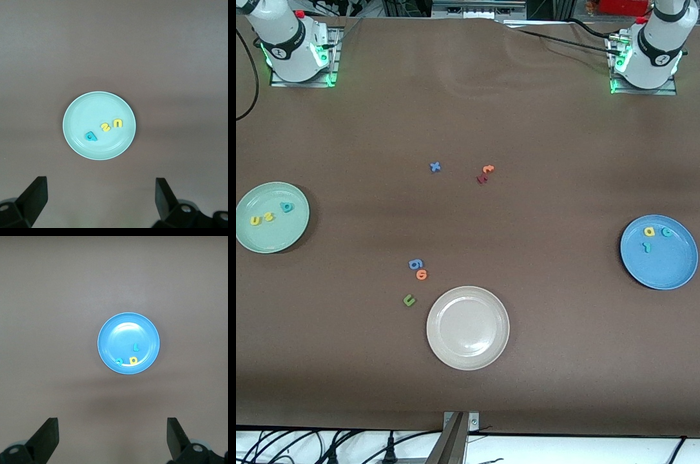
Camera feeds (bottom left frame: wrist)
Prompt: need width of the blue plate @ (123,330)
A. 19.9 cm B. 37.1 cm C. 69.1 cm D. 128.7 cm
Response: A

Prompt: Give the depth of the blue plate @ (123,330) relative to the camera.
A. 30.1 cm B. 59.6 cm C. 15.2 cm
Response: B

